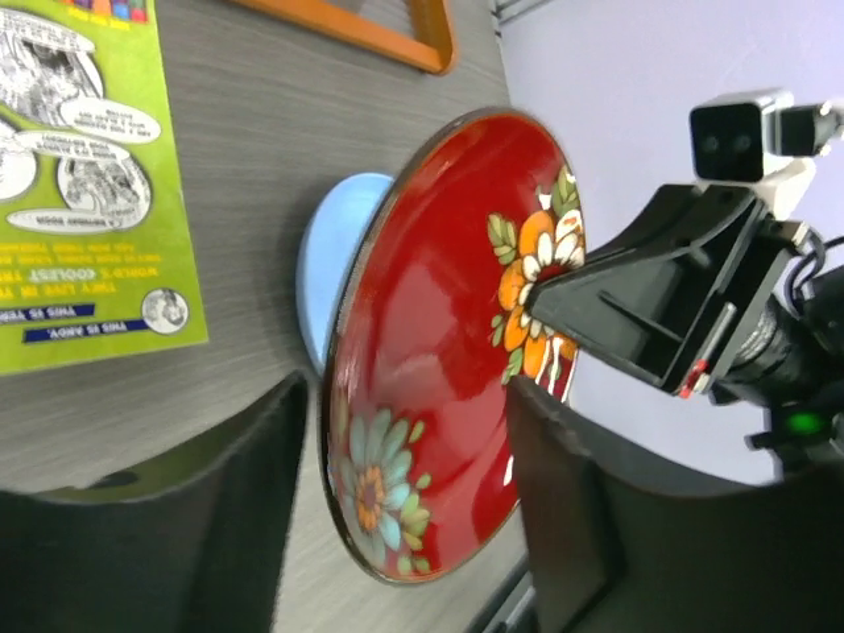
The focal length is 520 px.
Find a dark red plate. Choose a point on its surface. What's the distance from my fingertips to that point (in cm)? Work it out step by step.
Where the fingertips would meet: at (411, 382), depth ≈ 14.9 cm
Dark red plate: at (479, 220), depth ≈ 17.3 cm
Ahead = object depth − fingertip depth = 17.3 − 14.9 = 2.4 cm
Right of the fingertips ≈ 2.2 cm
Down from the fingertips ≈ -5.1 cm
Straight-line distance = √(ahead² + right² + down²) = √(2.4² + 2.2² + (-5.1)²) = 6.1 cm
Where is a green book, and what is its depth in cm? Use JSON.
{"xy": [98, 267], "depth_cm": 23.1}
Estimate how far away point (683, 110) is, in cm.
66.8
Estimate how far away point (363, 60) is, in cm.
44.7
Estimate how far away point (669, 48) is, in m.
0.666
